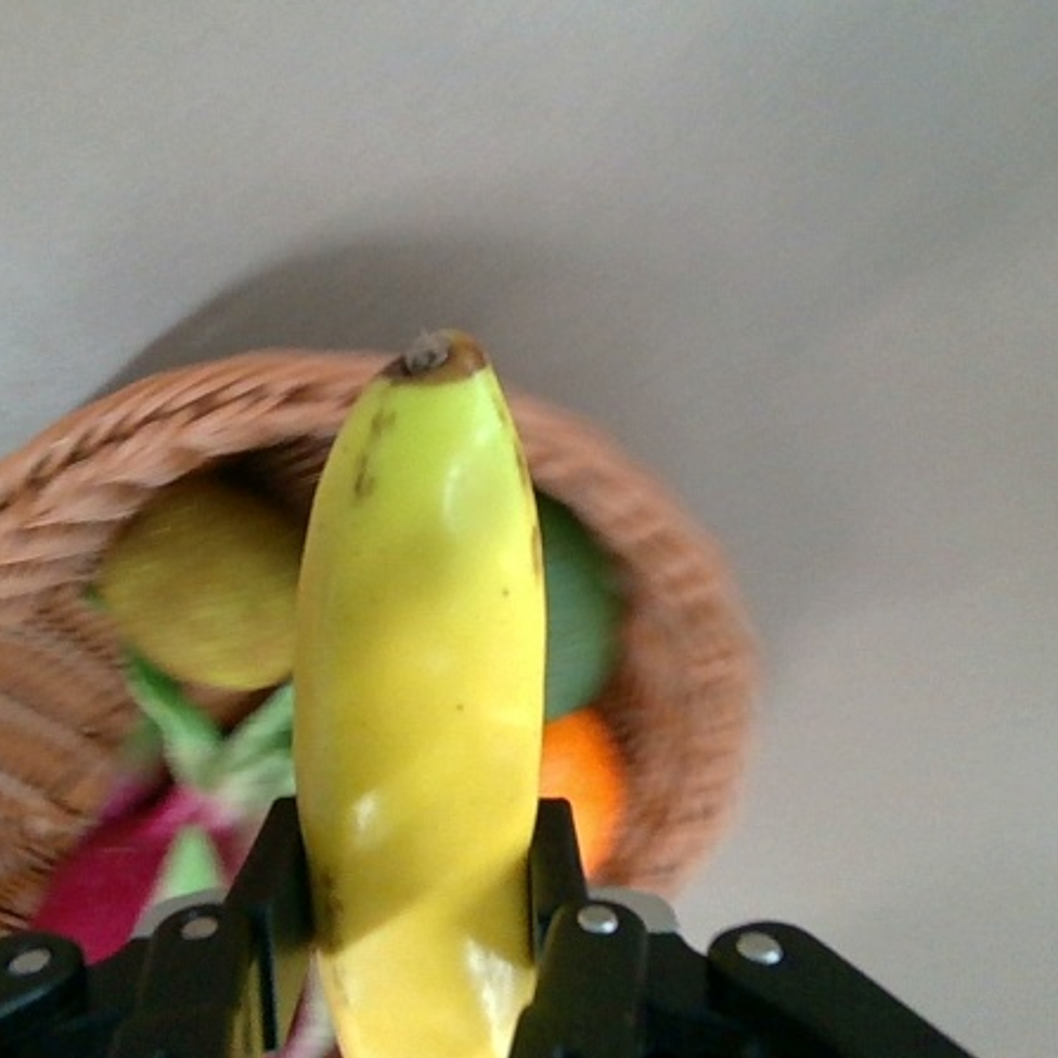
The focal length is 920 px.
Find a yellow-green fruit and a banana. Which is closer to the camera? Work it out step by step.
Yellow-green fruit: at (200, 576), depth ≈ 25.6 cm
Banana: at (420, 590), depth ≈ 12.0 cm
Comparison: 12.0 < 25.6
Answer: banana
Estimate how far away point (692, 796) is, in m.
0.287
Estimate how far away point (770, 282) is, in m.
0.279
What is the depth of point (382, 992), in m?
0.134
